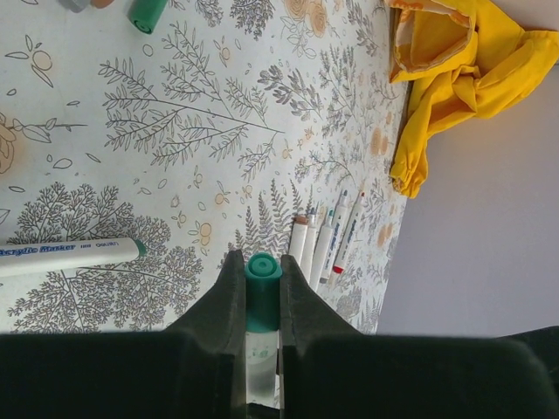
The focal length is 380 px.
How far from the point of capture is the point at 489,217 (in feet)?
2.294

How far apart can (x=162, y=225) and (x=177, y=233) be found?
1.4cm

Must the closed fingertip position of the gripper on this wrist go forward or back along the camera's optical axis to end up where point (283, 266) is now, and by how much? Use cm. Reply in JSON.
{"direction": "back", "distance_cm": 2.6}

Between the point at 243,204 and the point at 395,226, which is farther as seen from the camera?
the point at 395,226

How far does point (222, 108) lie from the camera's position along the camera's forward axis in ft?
0.825

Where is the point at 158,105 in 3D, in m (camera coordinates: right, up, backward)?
(-0.067, 0.058, -0.208)

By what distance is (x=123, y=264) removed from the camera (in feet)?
0.682

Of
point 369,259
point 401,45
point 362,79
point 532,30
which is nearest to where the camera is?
point 362,79

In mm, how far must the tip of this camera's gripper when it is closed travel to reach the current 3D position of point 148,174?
101

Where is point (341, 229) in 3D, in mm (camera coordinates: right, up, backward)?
(72, -23, -441)

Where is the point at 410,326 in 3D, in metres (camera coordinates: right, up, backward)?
(0.263, -0.236, -0.753)

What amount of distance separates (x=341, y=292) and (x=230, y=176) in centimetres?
30.5

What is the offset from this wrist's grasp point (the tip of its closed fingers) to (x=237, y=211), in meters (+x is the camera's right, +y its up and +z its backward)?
(-0.028, 0.019, -0.138)

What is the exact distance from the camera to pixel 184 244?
246 mm

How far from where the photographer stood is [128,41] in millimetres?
185

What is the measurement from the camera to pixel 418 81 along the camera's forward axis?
583 mm

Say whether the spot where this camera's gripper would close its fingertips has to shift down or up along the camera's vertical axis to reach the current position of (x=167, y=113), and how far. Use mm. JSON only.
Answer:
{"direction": "up", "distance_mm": 76}

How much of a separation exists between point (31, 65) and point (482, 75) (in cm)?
64.7

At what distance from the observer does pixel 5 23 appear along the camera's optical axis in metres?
0.141

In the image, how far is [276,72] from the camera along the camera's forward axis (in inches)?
11.59

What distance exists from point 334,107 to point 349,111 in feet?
0.138

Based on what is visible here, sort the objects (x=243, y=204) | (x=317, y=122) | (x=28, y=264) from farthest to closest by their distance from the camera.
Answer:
(x=317, y=122) → (x=243, y=204) → (x=28, y=264)

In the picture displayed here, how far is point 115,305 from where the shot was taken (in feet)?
0.685

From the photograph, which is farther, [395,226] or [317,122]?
[395,226]

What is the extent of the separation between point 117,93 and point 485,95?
58.5cm

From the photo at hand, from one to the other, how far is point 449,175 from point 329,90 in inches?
18.31

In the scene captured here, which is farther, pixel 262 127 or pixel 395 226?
pixel 395 226
